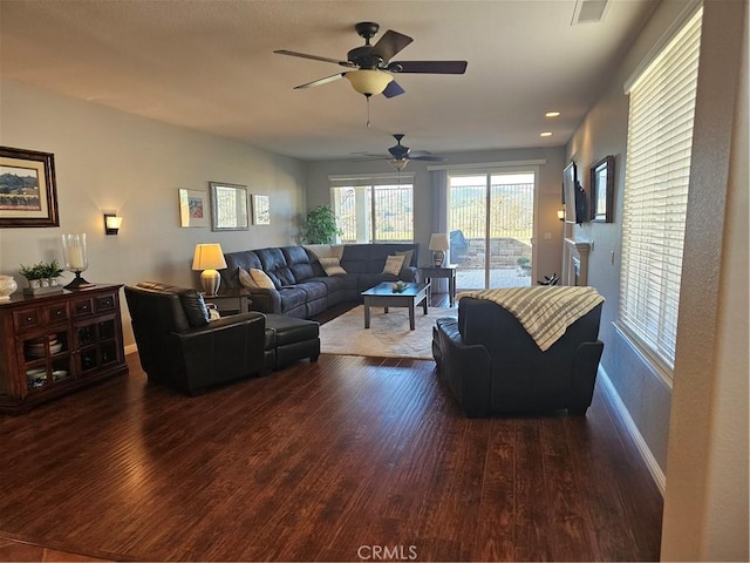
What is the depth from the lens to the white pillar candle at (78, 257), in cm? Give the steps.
Opposite edges: (77, 245), (77, 269)
Real size across the view ≈ 21.0 cm
Apparent size = 269 − 245 = 24 px
Focal length ≈ 470 px
Distance = focal length × real size ÷ apparent size = 470 × 21.0 ÷ 24 = 411.2 cm
